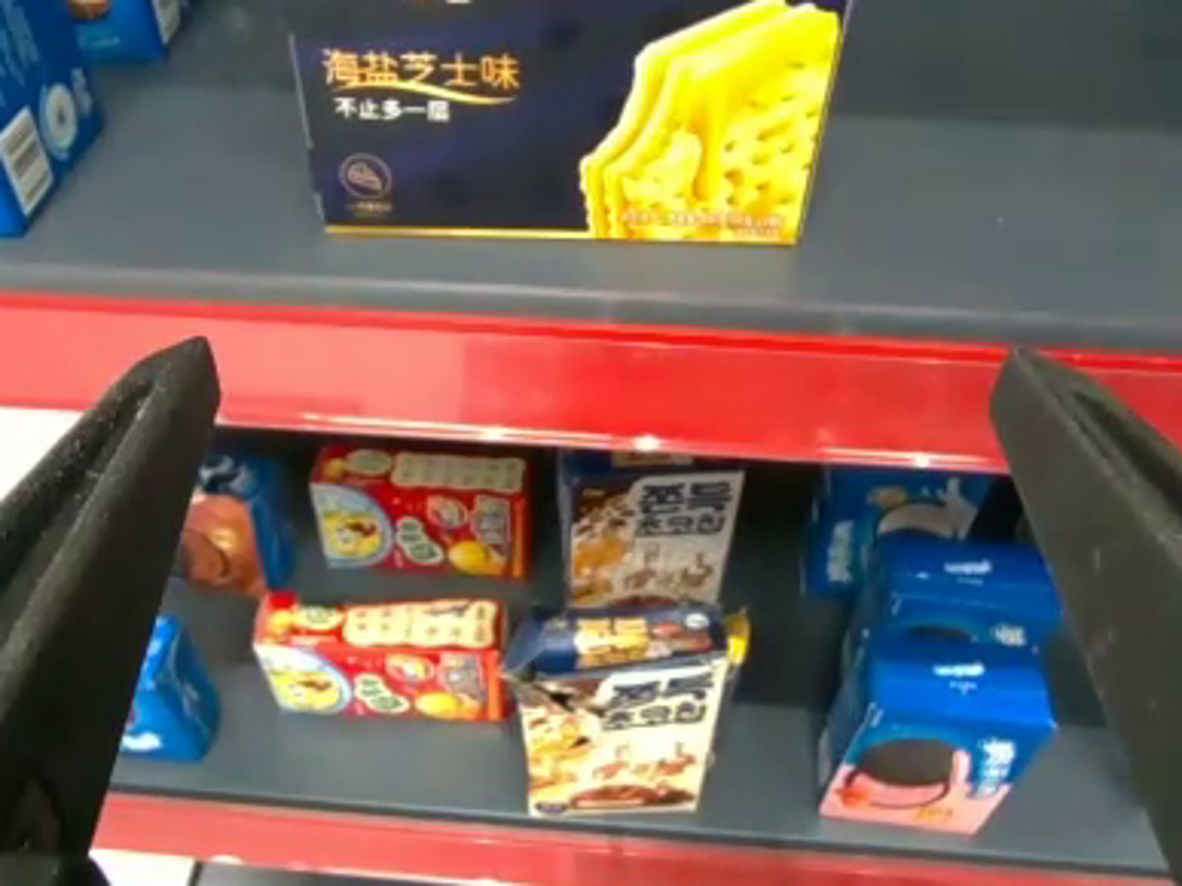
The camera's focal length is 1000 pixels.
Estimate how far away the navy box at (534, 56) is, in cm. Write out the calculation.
Real span ≈ 15.4 cm
Endpoints: (293, 54), (833, 59)
Span in the image = √((833 − 293)² + (59 − 54)²) = 540 px
Depth = focal length × real span ÷ span in the image = 1000 × 15.4 ÷ 540 = 28.5 cm
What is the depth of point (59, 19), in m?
0.342
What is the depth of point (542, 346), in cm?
29.7
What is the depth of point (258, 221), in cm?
33.3
